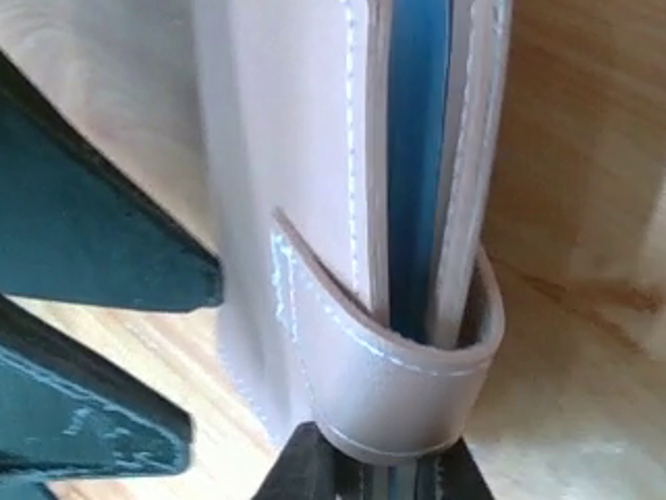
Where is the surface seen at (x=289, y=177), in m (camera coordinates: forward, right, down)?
(0.125, -0.006, -0.010)

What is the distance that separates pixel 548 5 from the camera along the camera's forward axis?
0.392 ft

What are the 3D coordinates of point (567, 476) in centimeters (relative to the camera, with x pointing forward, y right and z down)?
(14.3, 3.9, 3.7)

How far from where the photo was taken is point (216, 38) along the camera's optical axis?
14.4 centimetres

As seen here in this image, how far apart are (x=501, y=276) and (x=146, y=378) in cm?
13.3

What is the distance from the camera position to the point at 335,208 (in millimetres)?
111

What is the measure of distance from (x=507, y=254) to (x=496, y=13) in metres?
0.049

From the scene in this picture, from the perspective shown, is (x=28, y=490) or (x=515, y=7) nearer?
(x=515, y=7)

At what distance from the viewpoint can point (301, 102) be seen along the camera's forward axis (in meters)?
0.114

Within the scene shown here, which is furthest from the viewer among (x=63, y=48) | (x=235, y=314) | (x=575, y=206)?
(x=63, y=48)

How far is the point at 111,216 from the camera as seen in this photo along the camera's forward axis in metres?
0.172

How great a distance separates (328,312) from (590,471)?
56 millimetres

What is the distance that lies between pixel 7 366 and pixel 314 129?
5.9cm

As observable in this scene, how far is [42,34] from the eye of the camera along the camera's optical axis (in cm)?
22.1

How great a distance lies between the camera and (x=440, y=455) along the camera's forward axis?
119 millimetres

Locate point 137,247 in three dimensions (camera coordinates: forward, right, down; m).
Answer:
(0.176, -0.038, 0.000)

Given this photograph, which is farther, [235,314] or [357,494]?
[235,314]

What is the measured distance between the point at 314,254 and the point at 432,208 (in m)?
0.021

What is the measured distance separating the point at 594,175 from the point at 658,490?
0.162ft

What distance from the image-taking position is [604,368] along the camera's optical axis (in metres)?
0.131

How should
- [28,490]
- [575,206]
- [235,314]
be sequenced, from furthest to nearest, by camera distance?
[28,490]
[235,314]
[575,206]

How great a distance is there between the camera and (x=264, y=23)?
12.0cm

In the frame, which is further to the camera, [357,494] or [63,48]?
[63,48]
